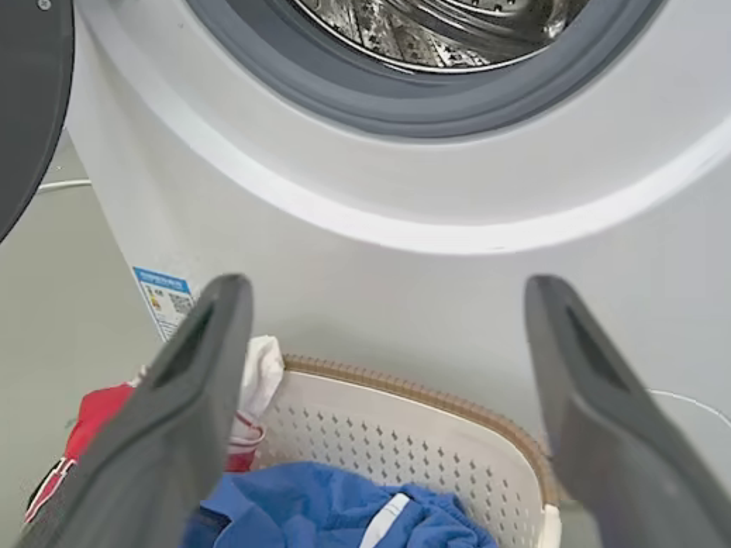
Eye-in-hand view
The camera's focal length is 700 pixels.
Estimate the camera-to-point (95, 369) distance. 799 millimetres
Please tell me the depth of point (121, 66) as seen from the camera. 517 millimetres
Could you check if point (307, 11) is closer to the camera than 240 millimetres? Nope
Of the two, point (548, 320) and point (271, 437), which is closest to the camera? Point (548, 320)
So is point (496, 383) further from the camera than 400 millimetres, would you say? Yep
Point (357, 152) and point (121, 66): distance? 192 millimetres
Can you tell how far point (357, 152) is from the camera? 489 millimetres
